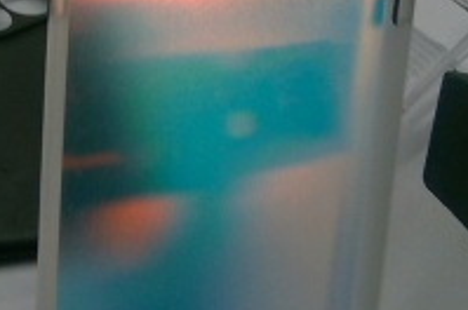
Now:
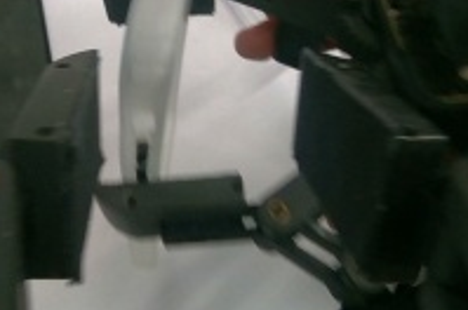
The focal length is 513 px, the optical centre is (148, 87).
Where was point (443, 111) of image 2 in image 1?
moved
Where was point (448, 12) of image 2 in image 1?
moved
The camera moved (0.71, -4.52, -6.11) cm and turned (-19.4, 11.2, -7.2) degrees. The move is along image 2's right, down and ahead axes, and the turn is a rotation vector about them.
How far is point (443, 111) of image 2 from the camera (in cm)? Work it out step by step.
Same point in image 1: it moved, so can't triangulate
Depth ≈ 13.3 cm
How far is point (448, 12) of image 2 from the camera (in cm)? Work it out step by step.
Same point in image 1: it moved, so can't triangulate
Depth ≈ 12.9 cm
